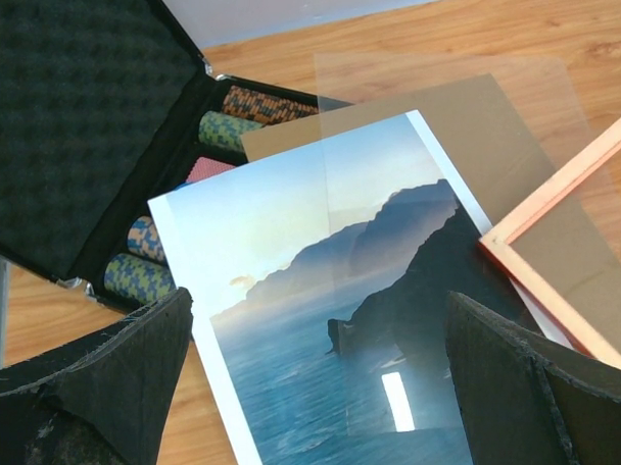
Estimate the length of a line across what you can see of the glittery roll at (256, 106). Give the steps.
True size ≈ 9.0 cm
Opposite edges: (225, 98), (300, 118)
Size in pixels = sqrt((300 - 225)^2 + (118 - 98)^2) = 78 px
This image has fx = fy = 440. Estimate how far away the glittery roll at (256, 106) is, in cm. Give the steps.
Distance = focal length * true size / size in pixels = 440 * 9.0 / 78 = 50.8 cm
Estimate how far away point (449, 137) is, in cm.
47.1
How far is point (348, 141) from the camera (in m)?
0.458
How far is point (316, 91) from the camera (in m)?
0.553
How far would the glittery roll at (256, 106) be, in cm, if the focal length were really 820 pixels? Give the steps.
Distance = focal length * true size / size in pixels = 820 * 9.0 / 78 = 94.6 cm
